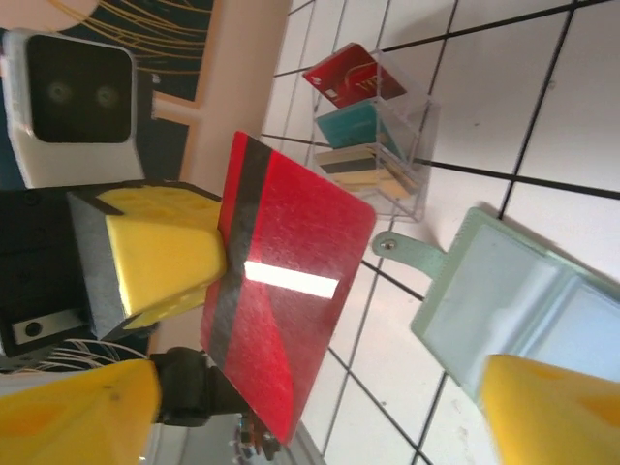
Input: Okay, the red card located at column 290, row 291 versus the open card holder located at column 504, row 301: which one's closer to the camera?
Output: red card
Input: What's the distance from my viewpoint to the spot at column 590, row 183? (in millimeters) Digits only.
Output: 196
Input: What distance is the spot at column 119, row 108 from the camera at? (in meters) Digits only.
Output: 0.171
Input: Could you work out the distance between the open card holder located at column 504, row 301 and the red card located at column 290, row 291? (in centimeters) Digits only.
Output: 17.2
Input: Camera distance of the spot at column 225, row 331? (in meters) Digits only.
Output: 0.131
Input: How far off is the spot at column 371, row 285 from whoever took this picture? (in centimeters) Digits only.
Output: 34.4
